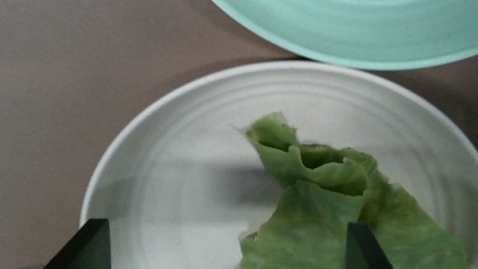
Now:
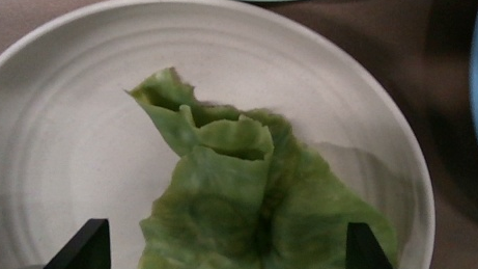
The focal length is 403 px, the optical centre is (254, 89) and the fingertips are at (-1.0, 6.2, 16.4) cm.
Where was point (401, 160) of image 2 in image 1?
[475, 195]
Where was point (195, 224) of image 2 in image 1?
[294, 244]
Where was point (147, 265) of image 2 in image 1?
out of view
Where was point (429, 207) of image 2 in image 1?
out of view
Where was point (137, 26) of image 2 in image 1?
[257, 80]
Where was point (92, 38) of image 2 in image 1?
[216, 90]
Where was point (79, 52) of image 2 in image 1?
[202, 100]
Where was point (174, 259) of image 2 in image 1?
out of view
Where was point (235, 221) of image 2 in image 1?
[332, 243]
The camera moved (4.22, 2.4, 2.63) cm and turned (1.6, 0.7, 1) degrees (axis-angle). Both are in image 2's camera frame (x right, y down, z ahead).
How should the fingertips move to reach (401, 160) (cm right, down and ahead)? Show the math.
Match in image 1: (475, 195)
Lens distortion: small
Without the rotation = (475, 195) rotated by (-1.6, -0.7, -1) degrees = (472, 203)
Disparity in x = 472 − 401 = 71 px
Pixels from centre = 472 − 254 = 218 px
Depth = (focal length × move right − pixels from centre × move ahead) ÷ disparity = (403 × 4.22 − 218 × 2.63) ÷ 71 = (1700.66 − 573.34) ÷ 71 = 1127.32 ÷ 71 = 15.9 cm
Right of the camera = (x − centre x) × depth ÷ focal length = (401 − 254) × 15.9 ÷ 403 = 5.8 cm
Down from the camera = (y − centre y) × depth ÷ focal length = (160 − 89) × 15.9 ÷ 403 = 2.8 cm
From the fingertips = (right, down, depth) − fingertips = (5.8, 2.8, 15.9) − (-1.0, 6.2, 16.4) = (6.8, -3.4, -0.5) cm
Between the fingers? no
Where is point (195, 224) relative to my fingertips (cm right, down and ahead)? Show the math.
Match in image 1: (294, 244)
Lens distortion: small
Without the rotation = (294, 244) rotated by (-1.6, -0.7, -1) degrees = (292, 256)
Disparity in x = 292 − 195 = 97 px
Pixels from centre = 292 − 254 = 38 px
Depth = (focal length × move right − pixels from centre × move ahead) ÷ disparity = (403 × 4.22 − 38 × 2.63) ÷ 97 = (1700.66 − 99.94) ÷ 97 = 1600.72 ÷ 97 = 16.5 cm
Right of the camera = (x − centre x) × depth ÷ focal length = (195 − 254) × 16.5 ÷ 403 = -2.4 cm
Down from the camera = (y − centre y) × depth ÷ focal length = (224 − 89) × 16.5 ÷ 403 = 5.5 cm
From the fingertips = (right, down, depth) − fingertips = (-2.4, 5.5, 16.5) − (-1.0, 6.2, 16.4) = (-1.4, -0.7, 0.1) cm
Between the fingers? yes
